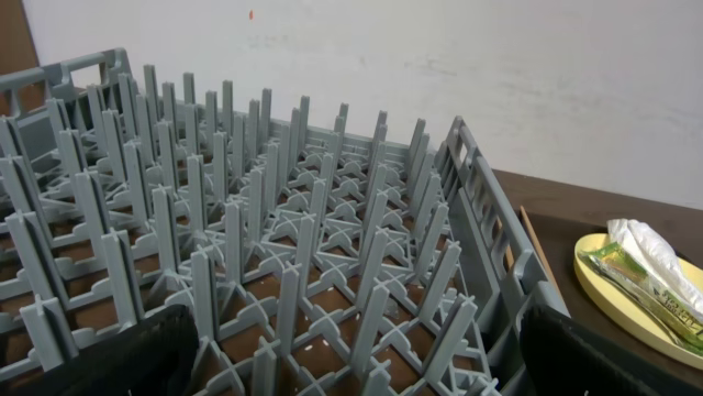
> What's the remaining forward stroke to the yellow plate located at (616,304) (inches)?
approx. 8.3 inches
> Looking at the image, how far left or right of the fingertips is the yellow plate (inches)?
10.7 inches to the right
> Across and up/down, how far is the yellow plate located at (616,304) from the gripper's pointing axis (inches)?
10.7 inches to the right, 7.3 inches down
